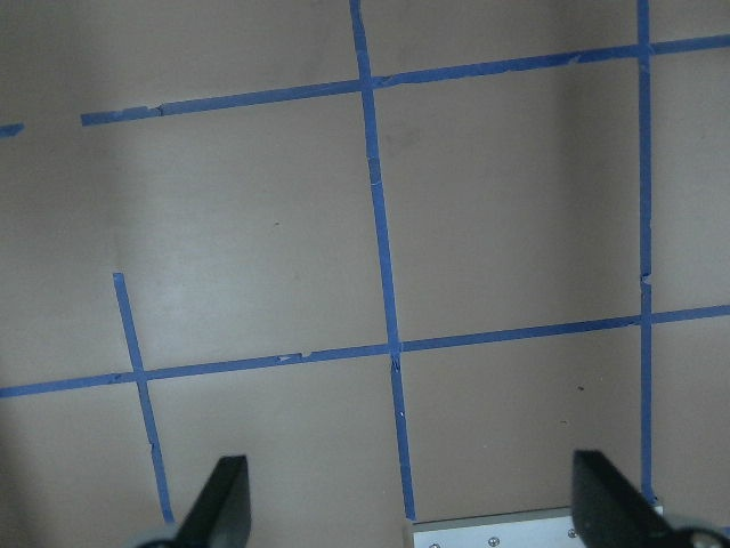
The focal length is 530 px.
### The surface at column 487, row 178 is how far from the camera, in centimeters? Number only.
46.9

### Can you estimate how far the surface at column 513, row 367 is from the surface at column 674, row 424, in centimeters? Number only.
17.4

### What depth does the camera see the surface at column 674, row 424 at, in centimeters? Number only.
52.0

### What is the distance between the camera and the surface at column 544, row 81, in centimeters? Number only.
45.2

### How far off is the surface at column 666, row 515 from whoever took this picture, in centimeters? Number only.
54.1

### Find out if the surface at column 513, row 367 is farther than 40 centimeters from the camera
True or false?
True.

